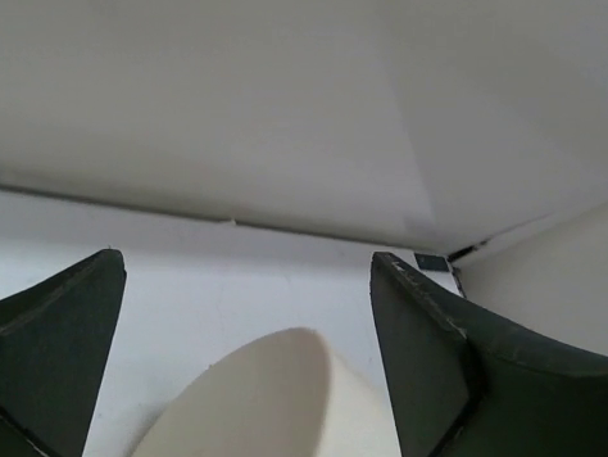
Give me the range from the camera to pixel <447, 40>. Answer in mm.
405
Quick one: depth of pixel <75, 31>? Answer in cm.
30.4
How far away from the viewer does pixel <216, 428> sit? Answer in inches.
12.2
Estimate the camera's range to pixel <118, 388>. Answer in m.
0.432
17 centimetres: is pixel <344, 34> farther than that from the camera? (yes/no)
Yes.
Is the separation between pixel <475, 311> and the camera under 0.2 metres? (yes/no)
Yes.
